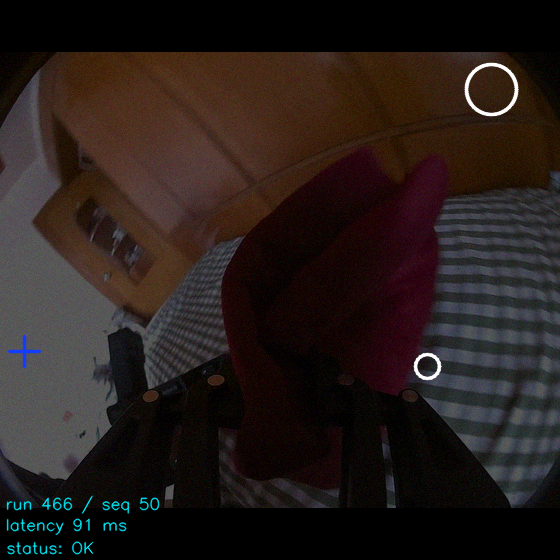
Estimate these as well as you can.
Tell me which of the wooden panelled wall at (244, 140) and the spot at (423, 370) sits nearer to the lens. the spot at (423, 370)
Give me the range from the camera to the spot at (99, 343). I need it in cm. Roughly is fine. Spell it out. one hundred sixty-five centimetres
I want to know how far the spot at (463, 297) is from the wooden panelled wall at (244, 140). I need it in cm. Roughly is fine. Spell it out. fifty-one centimetres
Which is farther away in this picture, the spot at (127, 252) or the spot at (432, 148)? the spot at (127, 252)
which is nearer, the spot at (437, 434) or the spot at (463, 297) the spot at (437, 434)
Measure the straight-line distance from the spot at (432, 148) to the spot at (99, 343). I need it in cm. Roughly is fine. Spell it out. two hundred seventy centimetres
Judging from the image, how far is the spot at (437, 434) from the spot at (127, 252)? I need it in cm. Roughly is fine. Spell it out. two hundred seventy-three centimetres
